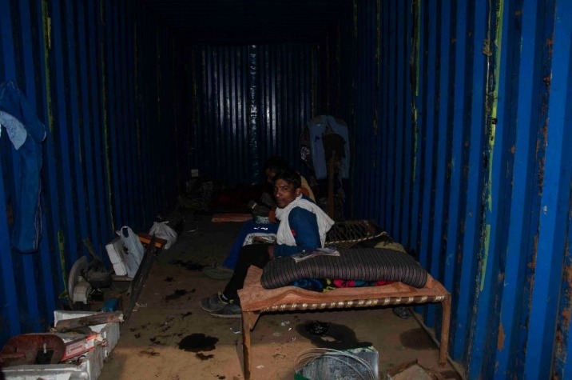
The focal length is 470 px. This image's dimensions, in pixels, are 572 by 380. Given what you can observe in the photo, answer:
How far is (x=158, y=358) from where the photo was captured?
3.79 metres

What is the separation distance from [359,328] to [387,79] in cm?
274

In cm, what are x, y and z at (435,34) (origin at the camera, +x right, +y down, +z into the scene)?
(123, -127, 383)

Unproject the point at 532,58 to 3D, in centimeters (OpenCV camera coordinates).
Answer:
(137, -73, 259)

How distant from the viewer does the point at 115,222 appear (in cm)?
597

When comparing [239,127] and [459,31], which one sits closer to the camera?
[459,31]

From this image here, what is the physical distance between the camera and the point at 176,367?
365 cm

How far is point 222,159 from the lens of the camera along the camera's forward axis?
1133cm

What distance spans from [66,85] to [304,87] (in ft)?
23.1

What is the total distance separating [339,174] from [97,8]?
164 inches

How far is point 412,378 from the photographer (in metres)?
3.28

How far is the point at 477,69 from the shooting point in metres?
3.10

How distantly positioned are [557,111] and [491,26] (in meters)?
0.80

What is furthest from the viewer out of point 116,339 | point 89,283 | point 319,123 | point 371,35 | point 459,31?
point 319,123

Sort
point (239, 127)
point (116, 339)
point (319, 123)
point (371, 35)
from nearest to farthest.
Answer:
point (116, 339) → point (371, 35) → point (319, 123) → point (239, 127)

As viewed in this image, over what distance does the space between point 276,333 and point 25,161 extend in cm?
248

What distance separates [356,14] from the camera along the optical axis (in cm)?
680

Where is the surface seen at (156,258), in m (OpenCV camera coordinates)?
(-1.76, 0.94, 6.38)

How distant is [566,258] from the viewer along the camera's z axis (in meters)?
2.40

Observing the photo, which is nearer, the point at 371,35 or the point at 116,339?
the point at 116,339

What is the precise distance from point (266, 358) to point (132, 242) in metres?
2.73

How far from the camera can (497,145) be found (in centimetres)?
292
